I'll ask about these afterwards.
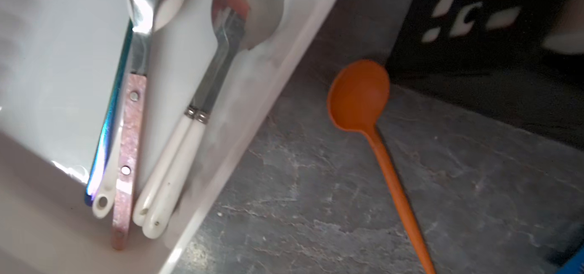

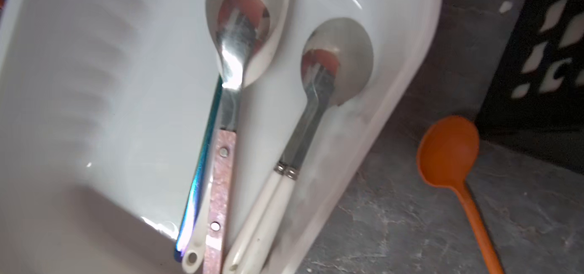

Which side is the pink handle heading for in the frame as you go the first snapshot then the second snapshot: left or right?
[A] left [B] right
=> [B] right
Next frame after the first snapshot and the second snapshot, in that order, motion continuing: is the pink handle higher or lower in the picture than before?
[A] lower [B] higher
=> [A] lower
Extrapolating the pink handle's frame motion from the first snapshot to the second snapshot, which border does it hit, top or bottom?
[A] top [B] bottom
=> [B] bottom
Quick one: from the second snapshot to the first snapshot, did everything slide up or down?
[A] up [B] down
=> [A] up
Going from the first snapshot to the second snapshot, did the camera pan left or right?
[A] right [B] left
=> [B] left
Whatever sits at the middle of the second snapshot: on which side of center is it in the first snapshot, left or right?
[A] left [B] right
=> [A] left
